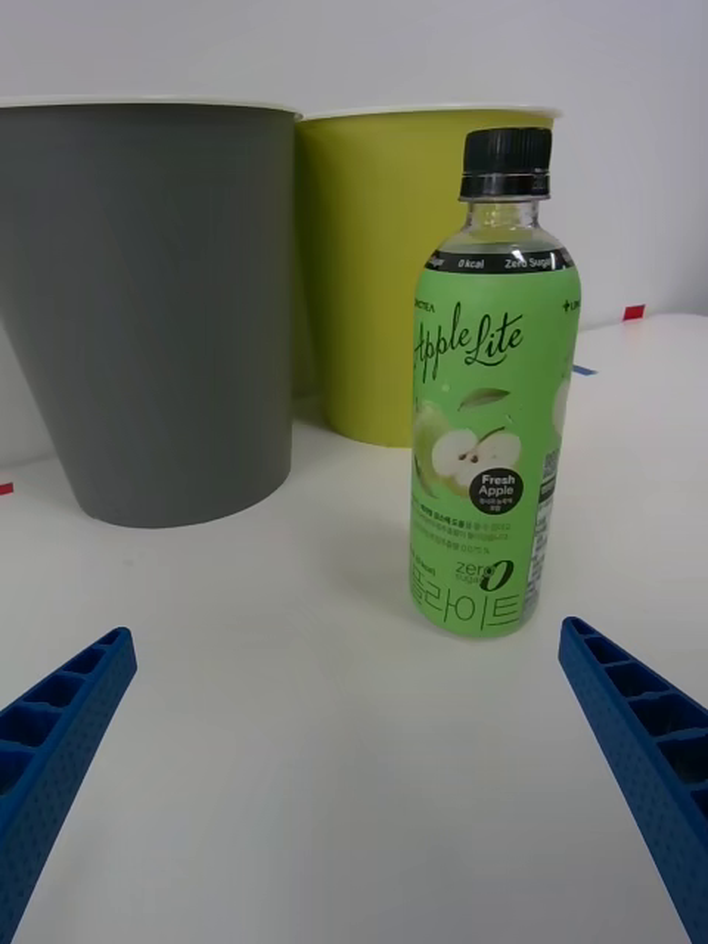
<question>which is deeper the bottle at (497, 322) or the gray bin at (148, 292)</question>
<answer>The gray bin.</answer>
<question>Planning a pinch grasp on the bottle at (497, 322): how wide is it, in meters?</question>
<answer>Roughly 0.058 meters.</answer>
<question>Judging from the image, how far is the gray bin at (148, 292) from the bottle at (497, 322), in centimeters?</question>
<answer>Roughly 18.6 centimeters.</answer>
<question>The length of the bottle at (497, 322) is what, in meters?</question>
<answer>Roughly 0.201 meters.</answer>
